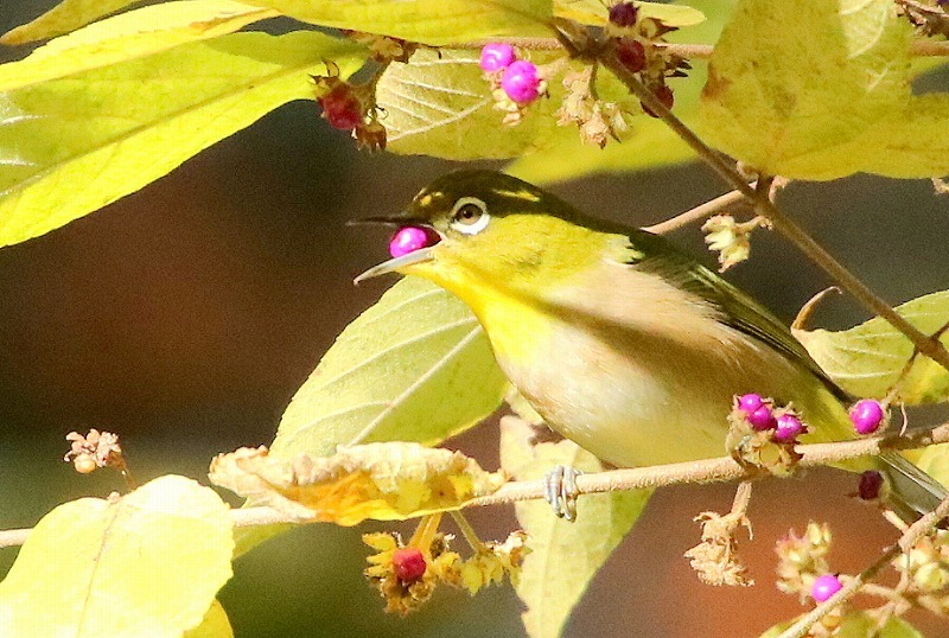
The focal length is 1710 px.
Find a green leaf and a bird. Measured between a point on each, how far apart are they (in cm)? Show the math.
Green leaf: pixel (396, 377), depth ≈ 27.2 cm
Bird: pixel (622, 331), depth ≈ 29.5 cm
Offset in the image plane ≈ 3.8 cm
Depth offset = 29.5 − 27.2 = 2.3 cm
Straight-line distance = √(offset in the image plane² + depth offset²) = √(3.8² + 2.3²) = 4.4 cm
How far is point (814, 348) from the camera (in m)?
0.294
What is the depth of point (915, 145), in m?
0.231
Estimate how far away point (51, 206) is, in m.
0.239
